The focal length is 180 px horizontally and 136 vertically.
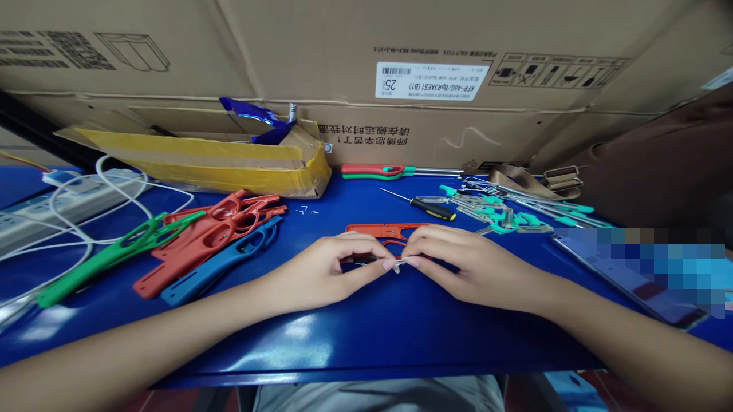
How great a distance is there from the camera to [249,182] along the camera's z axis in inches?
11.26

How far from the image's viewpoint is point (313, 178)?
0.29 m

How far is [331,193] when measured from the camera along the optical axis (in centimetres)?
35.6

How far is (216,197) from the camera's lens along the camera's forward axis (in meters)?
0.35

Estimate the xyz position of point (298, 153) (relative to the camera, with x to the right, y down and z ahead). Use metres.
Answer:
(-0.094, -0.088, 0.230)

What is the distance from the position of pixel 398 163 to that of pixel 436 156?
7.9 cm

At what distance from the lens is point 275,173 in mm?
262

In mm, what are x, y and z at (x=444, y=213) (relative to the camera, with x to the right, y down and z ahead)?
(121, 18, 308)

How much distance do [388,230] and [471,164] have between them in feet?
0.93

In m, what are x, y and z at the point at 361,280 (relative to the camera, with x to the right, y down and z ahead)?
(-0.010, 0.090, 0.167)

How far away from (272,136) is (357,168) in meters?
0.17

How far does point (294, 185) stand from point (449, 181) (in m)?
0.33

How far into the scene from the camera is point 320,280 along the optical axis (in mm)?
155

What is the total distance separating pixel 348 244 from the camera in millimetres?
180

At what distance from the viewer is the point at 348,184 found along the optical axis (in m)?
0.38

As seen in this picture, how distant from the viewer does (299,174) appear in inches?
10.48

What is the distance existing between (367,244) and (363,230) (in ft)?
0.33

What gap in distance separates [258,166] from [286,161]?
42 millimetres
